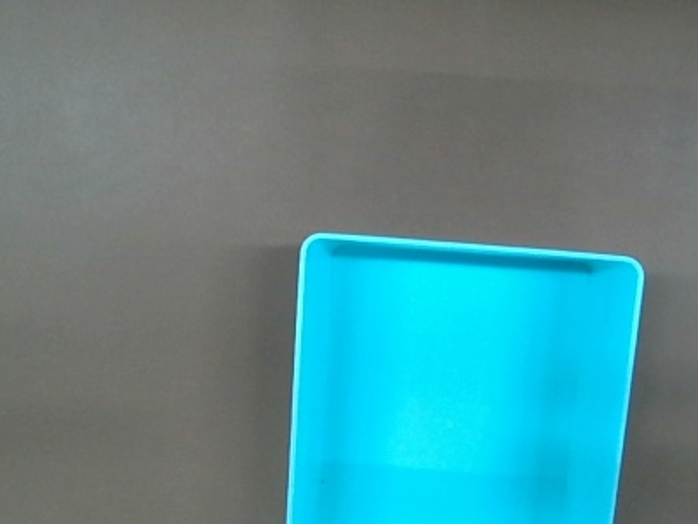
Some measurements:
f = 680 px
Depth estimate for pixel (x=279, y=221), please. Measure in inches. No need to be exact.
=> 23 in
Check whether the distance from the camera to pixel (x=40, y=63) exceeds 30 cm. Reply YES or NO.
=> YES
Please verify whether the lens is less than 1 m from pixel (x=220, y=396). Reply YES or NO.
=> YES
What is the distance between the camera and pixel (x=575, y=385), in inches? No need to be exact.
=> 22 in
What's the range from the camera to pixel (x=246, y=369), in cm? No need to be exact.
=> 59 cm
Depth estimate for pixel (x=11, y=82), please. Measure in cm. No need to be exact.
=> 60 cm
